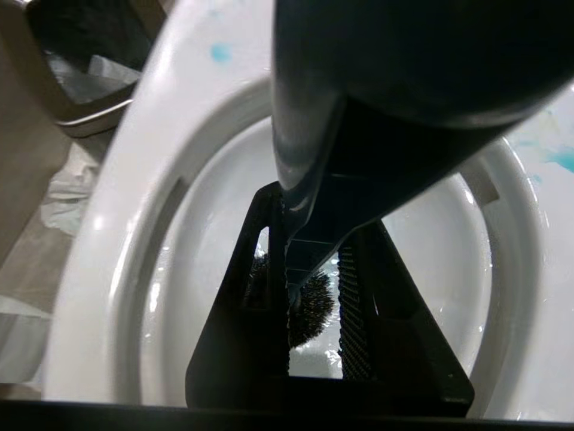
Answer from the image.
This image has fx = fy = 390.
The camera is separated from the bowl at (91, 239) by 0.261 metres.
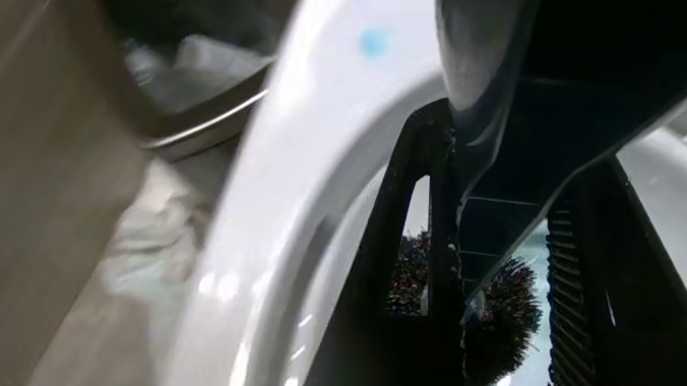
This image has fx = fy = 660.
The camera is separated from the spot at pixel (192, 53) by 0.686 metres.
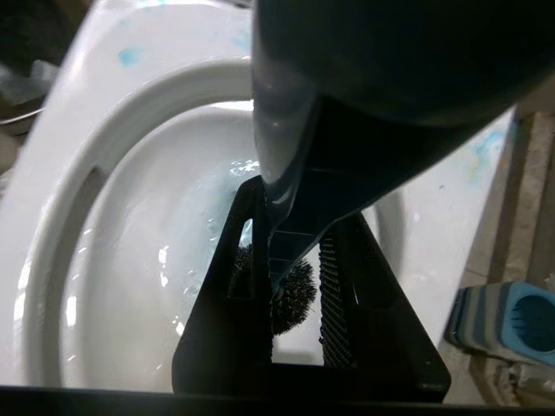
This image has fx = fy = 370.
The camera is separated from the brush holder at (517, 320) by 0.568 metres.
